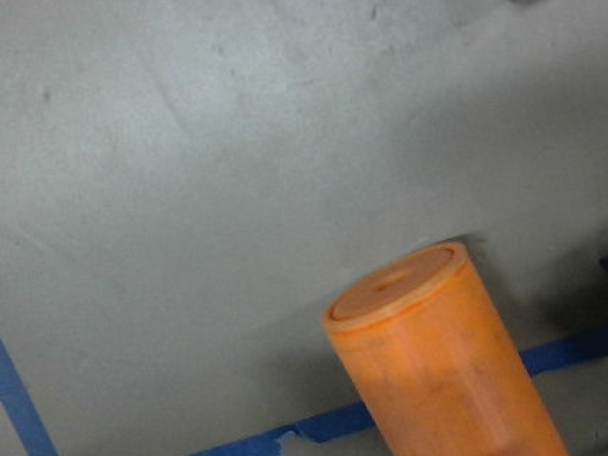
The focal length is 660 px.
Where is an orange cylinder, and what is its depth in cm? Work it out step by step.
Position in the image: (421, 341)
Edges: (388, 444), (526, 374)
Size in pixels = √((526 - 388)² + (444 - 374)²) = 155 px
True size ≈ 4.3 cm
Depth = focal length × true size / size in pixels = 660 × 4.3 / 155 = 18.3 cm
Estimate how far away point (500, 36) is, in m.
0.192
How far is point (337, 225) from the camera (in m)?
0.205
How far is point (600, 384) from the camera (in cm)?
21.6
